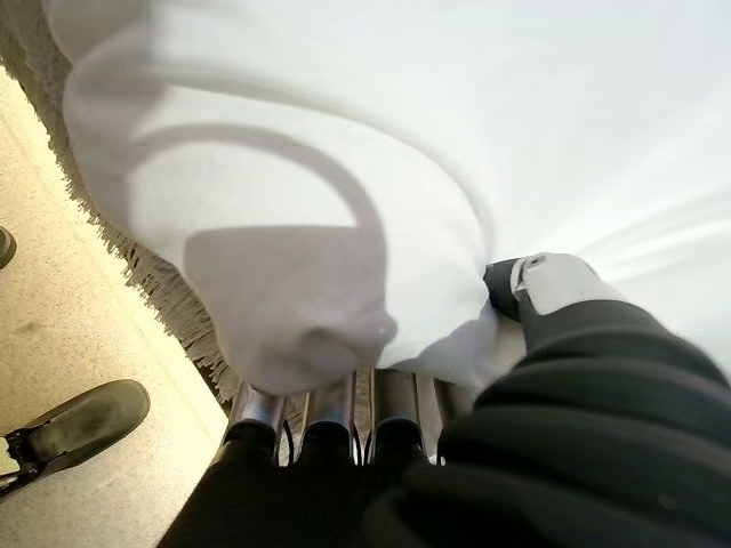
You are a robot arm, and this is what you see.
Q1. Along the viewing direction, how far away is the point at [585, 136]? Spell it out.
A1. one hundred eight millimetres

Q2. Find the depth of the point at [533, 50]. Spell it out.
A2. one hundred millimetres

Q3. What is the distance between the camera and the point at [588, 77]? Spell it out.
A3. one hundred two millimetres

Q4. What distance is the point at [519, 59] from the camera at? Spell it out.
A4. one hundred one millimetres

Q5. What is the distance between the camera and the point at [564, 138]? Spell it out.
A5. one hundred eight millimetres

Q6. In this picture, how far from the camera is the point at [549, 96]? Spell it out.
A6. one hundred four millimetres

